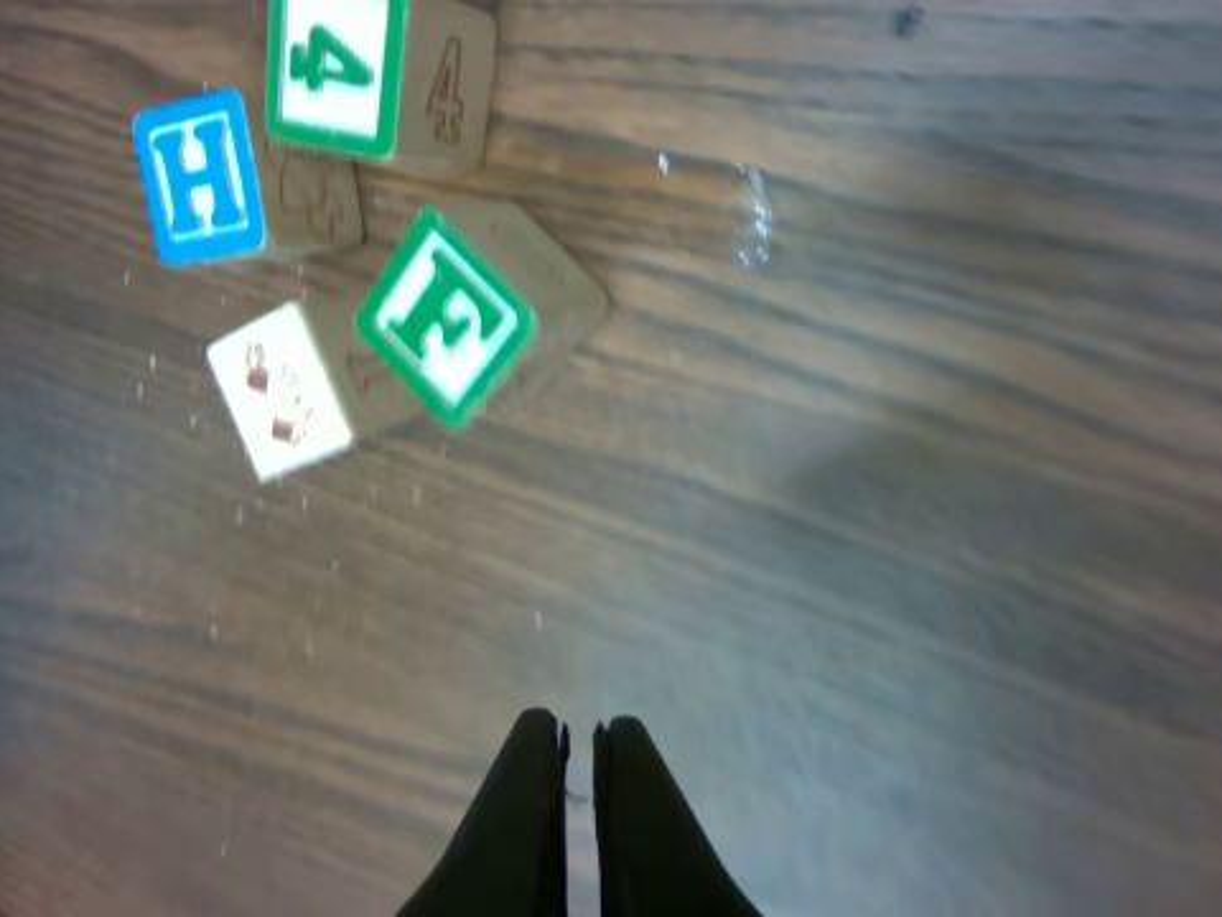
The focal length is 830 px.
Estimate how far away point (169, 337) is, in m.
0.220
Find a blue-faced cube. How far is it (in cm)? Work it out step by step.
Pixel: (248, 199)
Opposite edges: (145, 196), (332, 159)
Size in pixels = √((332 − 145)² + (196 − 159)²) = 191 px
Real size ≈ 3.8 cm
Distance = focal length × real size ÷ size in pixels = 830 × 3.8 ÷ 191 = 16.5 cm
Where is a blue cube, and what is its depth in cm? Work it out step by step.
Pixel: (192, 136)
Opposite edges: (185, 100), (217, 260)
Size in pixels = √((217 − 185)² + (260 − 100)²) = 163 px
Real size ≈ 3.1 cm
Distance = focal length × real size ÷ size in pixels = 830 × 3.1 ÷ 163 = 15.8 cm
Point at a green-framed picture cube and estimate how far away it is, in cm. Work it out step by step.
Pixel: (380, 62)
Opposite edges: (269, 76), (490, 88)
Size in pixels = √((490 − 269)² + (88 − 76)²) = 221 px
Real size ≈ 4.1 cm
Distance = focal length × real size ÷ size in pixels = 830 × 4.1 ÷ 221 = 15.4 cm
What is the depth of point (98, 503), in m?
0.250
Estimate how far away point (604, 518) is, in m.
0.182
